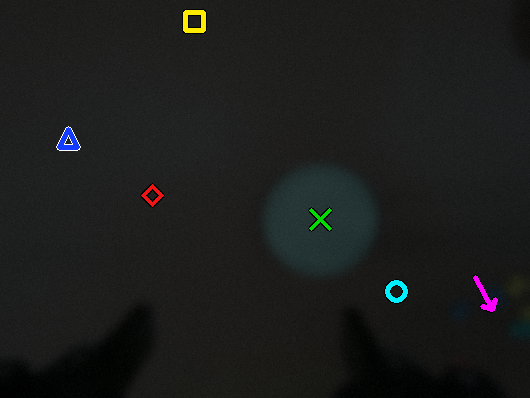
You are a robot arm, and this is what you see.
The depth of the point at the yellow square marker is 55 cm.
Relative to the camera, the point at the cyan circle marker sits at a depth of 60 cm.
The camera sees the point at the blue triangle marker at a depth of 59 cm.
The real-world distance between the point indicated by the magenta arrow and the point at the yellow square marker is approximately 75 cm.
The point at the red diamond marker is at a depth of 60 cm.
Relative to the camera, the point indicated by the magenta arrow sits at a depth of 59 cm.
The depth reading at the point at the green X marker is 58 cm.
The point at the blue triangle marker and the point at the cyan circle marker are 67 cm apart.
